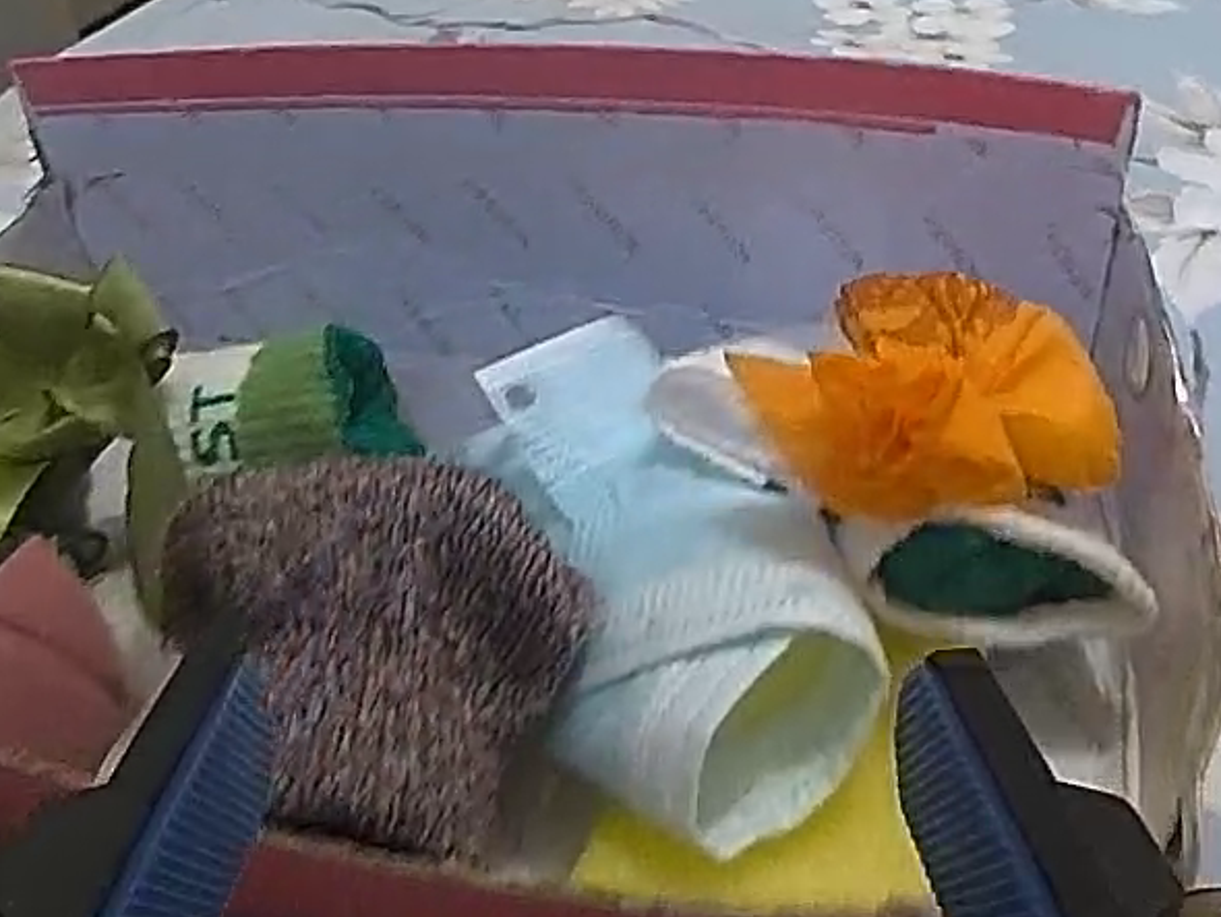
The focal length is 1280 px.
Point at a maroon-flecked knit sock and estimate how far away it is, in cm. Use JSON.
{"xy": [408, 613], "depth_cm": 19.7}
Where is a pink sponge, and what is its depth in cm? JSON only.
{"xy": [42, 706], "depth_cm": 21.0}
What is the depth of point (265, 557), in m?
0.19
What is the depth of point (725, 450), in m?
0.23
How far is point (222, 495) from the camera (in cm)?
19.9
